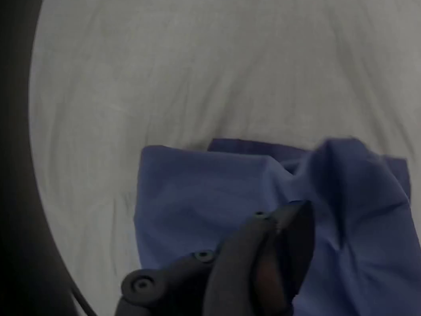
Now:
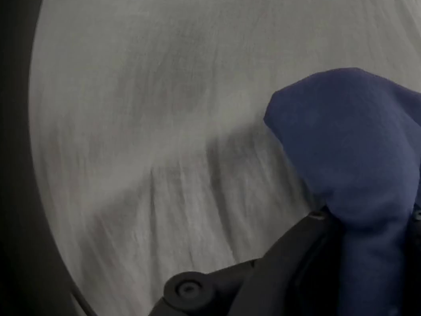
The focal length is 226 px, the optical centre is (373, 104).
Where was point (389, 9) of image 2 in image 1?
[319, 47]
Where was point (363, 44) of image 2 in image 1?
[266, 95]
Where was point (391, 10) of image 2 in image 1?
[321, 48]
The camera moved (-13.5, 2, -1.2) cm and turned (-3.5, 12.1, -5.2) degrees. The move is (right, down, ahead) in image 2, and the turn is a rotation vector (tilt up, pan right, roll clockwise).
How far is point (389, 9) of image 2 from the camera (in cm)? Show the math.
In image 1: (319, 47)
Lens distortion: too large to triangulate
Depth by eye ≈ 26.0 cm
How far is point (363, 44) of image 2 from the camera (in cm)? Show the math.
In image 1: (266, 95)
Lens distortion: too large to triangulate
Depth by eye ≈ 19.0 cm
